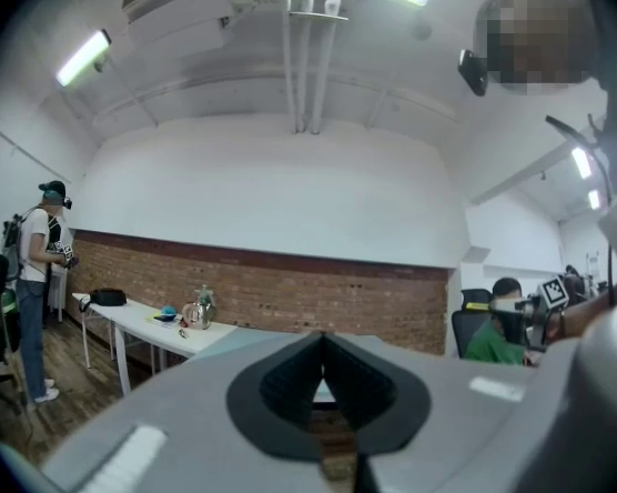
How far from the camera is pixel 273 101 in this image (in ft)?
5.132

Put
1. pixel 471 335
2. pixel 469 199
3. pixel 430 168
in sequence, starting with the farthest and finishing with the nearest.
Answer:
pixel 430 168
pixel 469 199
pixel 471 335

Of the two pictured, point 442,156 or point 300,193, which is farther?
point 442,156

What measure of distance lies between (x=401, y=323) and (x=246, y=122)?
8.869 ft

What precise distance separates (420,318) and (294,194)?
5.592ft

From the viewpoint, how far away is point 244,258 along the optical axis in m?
1.452

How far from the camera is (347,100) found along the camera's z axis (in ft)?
4.873

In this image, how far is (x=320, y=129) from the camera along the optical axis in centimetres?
166.8

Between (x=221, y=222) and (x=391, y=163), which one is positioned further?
(x=391, y=163)

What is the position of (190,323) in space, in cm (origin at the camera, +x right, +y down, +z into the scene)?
(-86.5, 54.4, 102.4)

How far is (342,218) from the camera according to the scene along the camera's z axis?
1.430m

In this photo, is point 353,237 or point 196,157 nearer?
point 353,237

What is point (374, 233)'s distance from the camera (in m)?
1.412

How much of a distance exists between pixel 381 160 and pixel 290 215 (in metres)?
1.157

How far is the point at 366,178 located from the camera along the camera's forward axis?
1.541 metres

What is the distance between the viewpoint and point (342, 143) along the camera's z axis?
5.353 ft

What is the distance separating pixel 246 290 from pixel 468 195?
2.464 meters

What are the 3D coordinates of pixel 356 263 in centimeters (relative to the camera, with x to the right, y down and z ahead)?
(43.9, 15.6, 148.5)

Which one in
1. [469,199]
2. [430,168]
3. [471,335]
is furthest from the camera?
[430,168]

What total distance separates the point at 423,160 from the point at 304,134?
1432mm

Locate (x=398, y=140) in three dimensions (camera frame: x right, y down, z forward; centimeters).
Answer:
(107.8, -131.9, 171.3)

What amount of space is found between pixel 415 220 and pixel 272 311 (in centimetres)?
159.0

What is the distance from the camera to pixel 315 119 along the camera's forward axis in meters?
1.499
